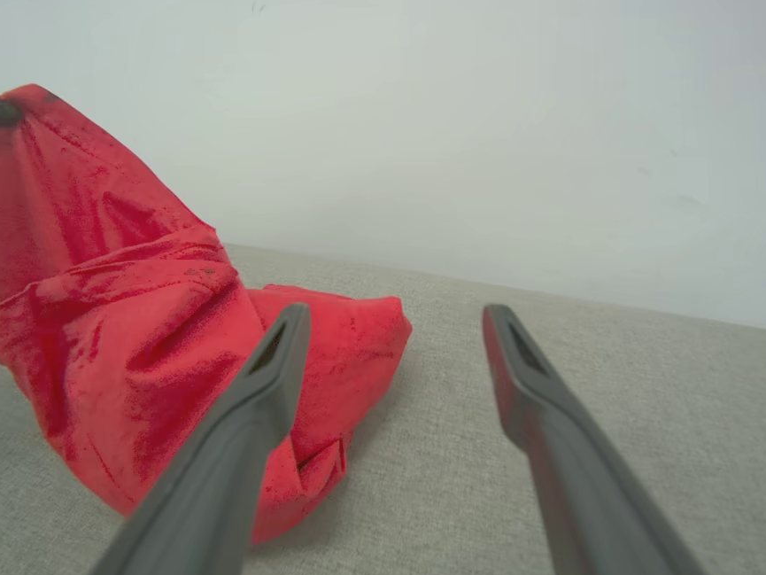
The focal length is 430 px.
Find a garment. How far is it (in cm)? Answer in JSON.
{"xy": [119, 333], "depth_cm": 17.8}
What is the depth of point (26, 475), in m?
0.208
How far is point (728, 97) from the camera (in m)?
0.448
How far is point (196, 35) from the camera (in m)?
0.568
